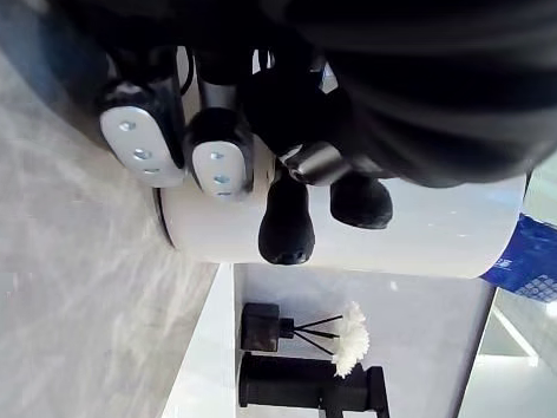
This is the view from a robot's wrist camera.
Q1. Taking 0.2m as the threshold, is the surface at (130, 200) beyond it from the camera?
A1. Nope.

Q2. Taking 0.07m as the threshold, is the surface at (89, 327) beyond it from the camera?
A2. Yep.

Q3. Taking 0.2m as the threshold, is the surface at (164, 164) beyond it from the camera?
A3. Nope.

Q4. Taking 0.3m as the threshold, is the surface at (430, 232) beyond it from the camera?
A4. Nope.

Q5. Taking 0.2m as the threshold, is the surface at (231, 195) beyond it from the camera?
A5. Nope.

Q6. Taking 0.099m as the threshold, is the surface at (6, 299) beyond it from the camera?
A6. Nope.

